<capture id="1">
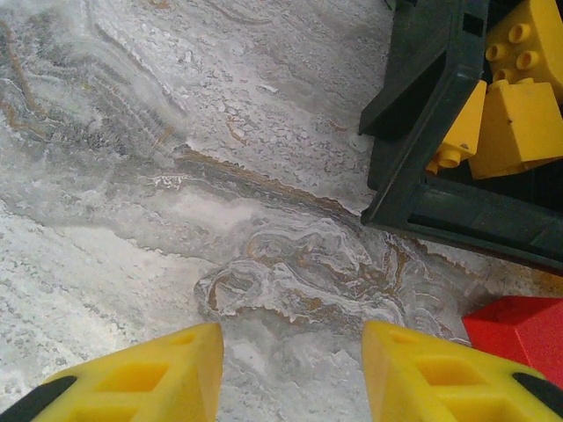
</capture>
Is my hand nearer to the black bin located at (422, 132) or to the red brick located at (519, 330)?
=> The black bin
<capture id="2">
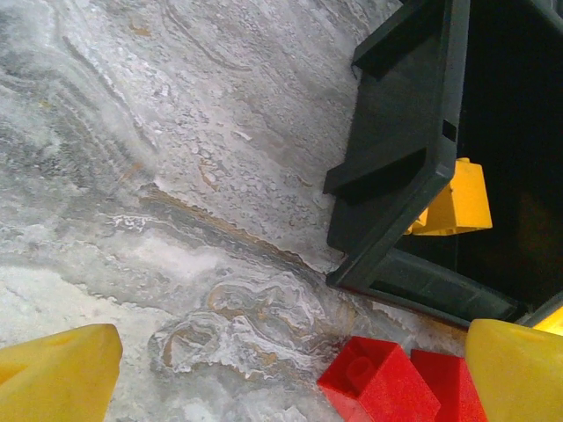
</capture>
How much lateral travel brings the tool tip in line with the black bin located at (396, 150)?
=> Right 4.2 cm
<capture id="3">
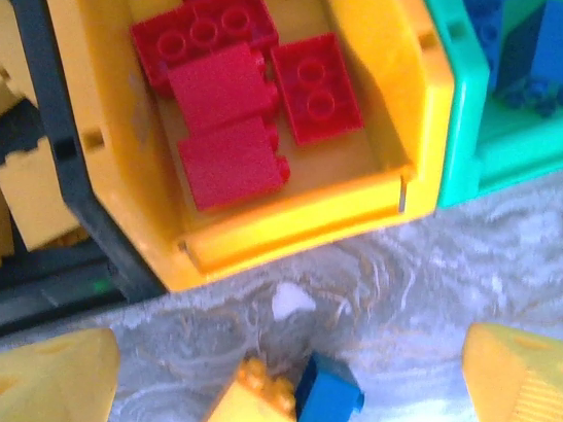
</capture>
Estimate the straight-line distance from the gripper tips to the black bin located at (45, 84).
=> 11.3 cm
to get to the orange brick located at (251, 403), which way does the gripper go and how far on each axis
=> Left 1.4 cm / down 7.7 cm / forward 4.5 cm
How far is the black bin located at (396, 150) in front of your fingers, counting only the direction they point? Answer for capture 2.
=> 6.8 cm
